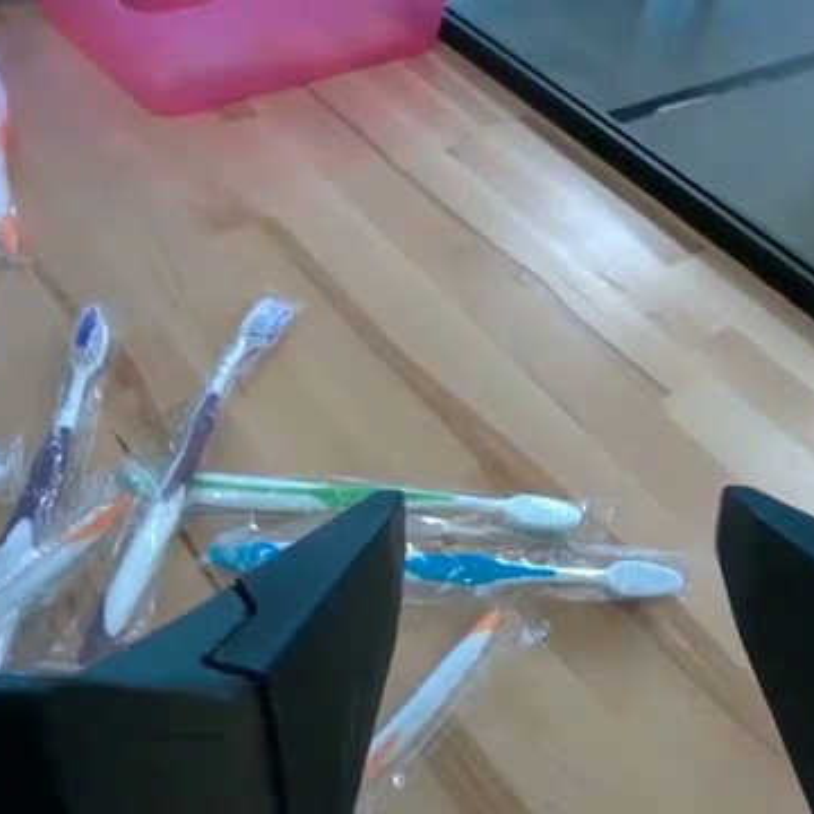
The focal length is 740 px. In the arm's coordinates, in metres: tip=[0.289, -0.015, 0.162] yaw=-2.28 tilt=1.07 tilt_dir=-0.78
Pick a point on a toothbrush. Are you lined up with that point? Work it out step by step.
Toothbrush: pixel (19, 532)
Where the gripper would land if lowered vertically: (474, 803)
Offset right in the image ≈ -0.165 m
Offset up in the image ≈ 0.074 m
Image right, in the arm's axes = (cos(yaw), sin(yaw)) = (cos(-2.28), sin(-2.28)) = (-0.651, -0.759)
Image up, in the arm's axes = (-sin(yaw), cos(yaw)) = (0.759, -0.651)
Move = offset right · image right + offset up · image up = -0.165 · (-0.651, -0.759) + 0.074 · (0.759, -0.651) = (0.164, 0.077) m
Target = tip + move = (0.289, -0.015) + (0.164, 0.077) = (0.453, 0.062) m
Distance to move = √(0.164² + 0.077²) = 0.181 m
Lined up (within 0.02 m)? 0.181 ≥ 0.02, so no
